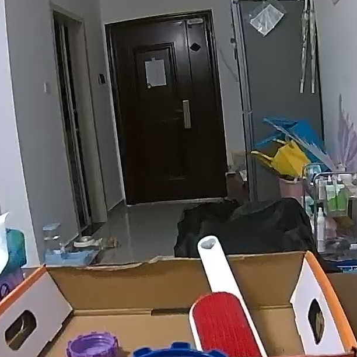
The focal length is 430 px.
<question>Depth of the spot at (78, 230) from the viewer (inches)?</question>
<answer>About 145.9 in from the camera.</answer>
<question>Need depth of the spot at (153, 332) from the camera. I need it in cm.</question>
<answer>It's 46.9 cm away.</answer>
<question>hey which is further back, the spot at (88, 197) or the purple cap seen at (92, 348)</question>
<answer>The spot at (88, 197) is the farther one.</answer>
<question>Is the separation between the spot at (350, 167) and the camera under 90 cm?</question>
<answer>No.</answer>
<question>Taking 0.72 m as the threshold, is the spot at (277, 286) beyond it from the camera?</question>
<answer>No.</answer>
